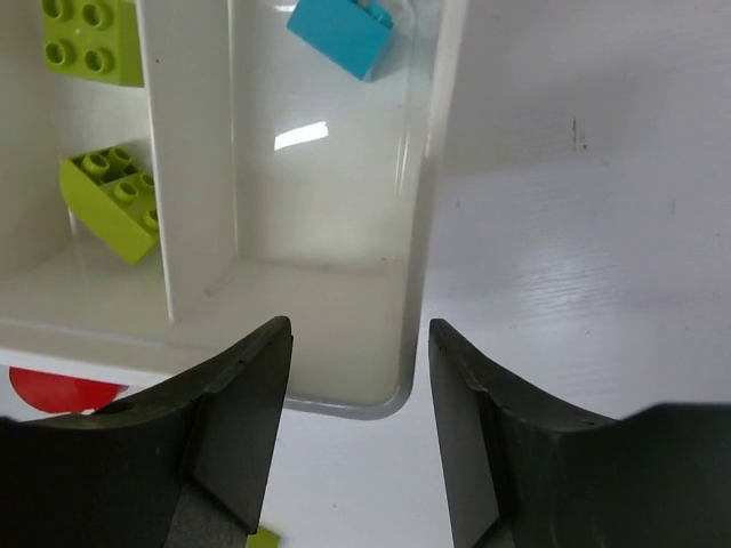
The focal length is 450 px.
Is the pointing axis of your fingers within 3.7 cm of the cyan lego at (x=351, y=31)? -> nope
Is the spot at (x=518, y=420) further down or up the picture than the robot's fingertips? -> In the picture, the spot at (x=518, y=420) appears further down.
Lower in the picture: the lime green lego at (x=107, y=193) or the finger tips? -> The finger tips are lower in the picture.
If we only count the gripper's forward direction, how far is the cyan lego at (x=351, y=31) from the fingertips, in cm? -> Approximately 8.7 cm.
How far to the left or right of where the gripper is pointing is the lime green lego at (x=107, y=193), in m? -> From here, 0.109 m to the left.
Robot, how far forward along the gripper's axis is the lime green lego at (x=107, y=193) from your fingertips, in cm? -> Roughly 6.5 cm.
